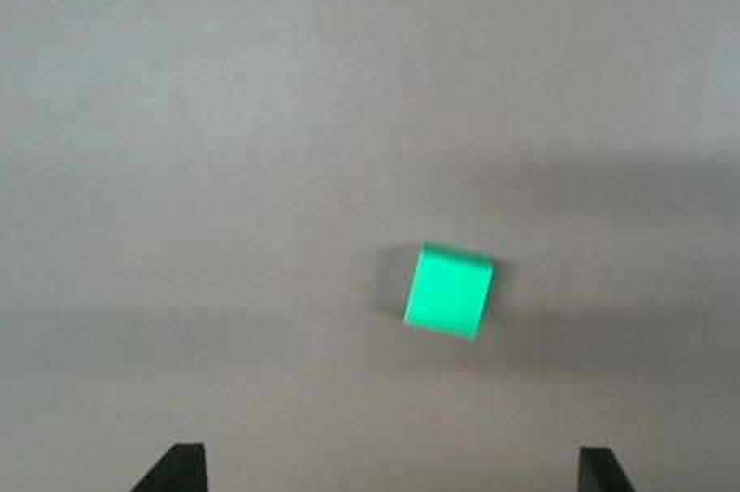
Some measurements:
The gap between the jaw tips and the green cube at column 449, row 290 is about 0.136 m.
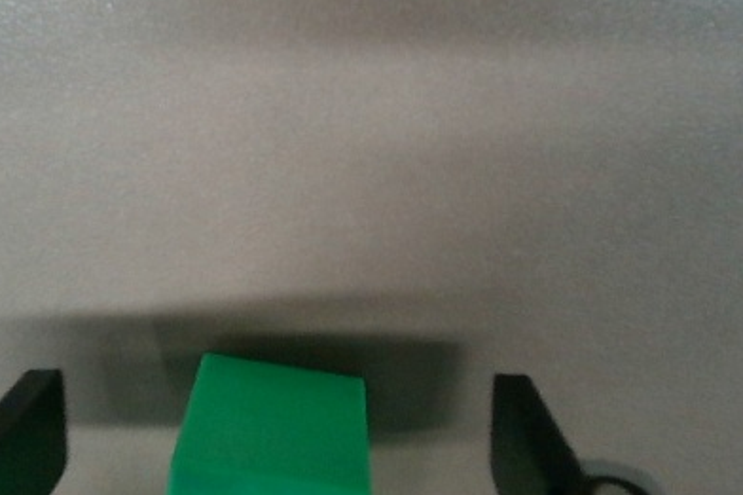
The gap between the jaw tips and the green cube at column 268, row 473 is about 0.040 m.
